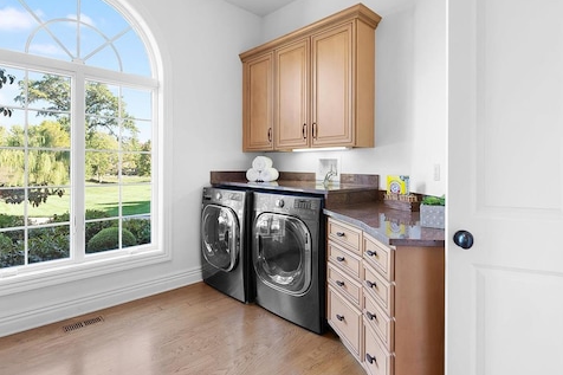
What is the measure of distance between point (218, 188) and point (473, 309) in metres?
2.21

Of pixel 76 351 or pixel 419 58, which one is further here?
pixel 419 58

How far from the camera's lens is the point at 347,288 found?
81.2 inches

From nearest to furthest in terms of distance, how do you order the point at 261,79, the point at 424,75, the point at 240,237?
the point at 424,75
the point at 240,237
the point at 261,79

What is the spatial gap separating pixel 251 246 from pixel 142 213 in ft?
3.60

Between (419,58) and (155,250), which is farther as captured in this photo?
(155,250)

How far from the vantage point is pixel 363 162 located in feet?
9.47

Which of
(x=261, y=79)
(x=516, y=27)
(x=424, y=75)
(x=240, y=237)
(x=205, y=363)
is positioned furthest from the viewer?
(x=261, y=79)

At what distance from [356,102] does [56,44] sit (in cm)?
247

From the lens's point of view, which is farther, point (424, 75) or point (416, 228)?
point (424, 75)

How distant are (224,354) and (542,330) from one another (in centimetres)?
159

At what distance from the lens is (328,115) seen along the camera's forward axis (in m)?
2.77

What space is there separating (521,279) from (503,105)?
64 cm

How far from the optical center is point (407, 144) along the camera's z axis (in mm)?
2563

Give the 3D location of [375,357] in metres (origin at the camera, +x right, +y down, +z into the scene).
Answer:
(0.46, 0.86, 1.76)

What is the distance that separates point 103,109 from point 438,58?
2.64 meters

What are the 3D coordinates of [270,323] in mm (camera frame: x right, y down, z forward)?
(-104, 1011, 2462)

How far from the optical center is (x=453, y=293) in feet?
4.45

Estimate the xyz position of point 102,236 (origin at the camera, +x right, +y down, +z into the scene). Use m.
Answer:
(-1.58, 0.42, 2.63)

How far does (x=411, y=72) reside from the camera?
248 cm

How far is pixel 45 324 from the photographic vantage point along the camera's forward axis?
224 cm

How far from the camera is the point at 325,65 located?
274 cm

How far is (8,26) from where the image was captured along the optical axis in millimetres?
2024
